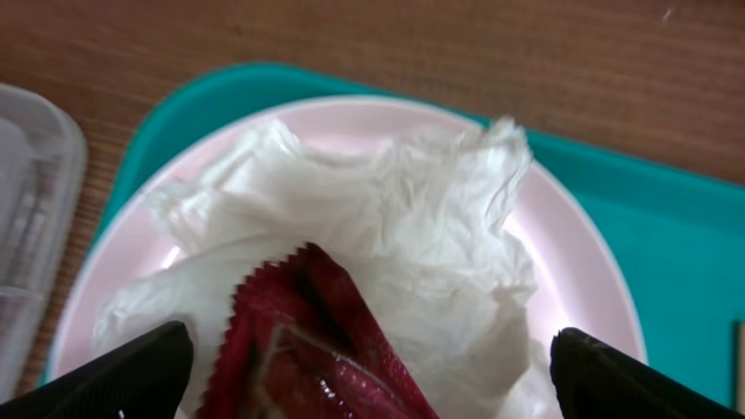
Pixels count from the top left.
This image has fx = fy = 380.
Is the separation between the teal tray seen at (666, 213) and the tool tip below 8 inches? Yes.
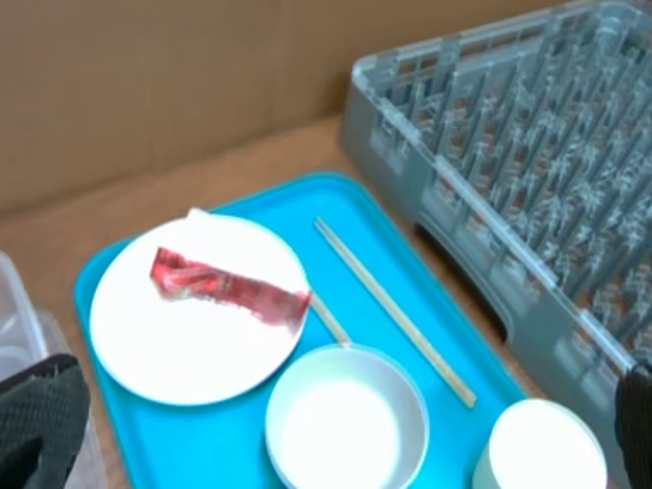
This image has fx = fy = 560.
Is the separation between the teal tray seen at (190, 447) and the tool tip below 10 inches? No.
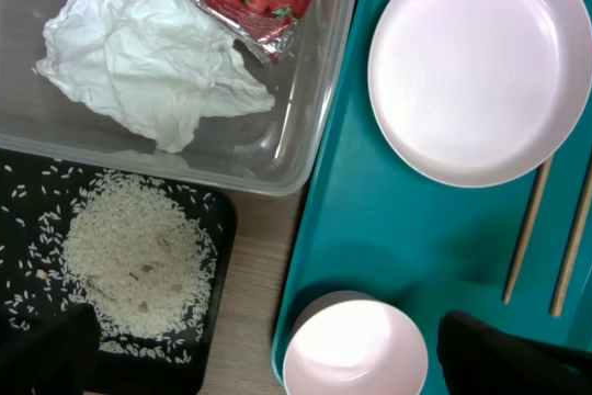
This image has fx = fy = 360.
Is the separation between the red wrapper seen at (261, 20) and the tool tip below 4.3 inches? No.
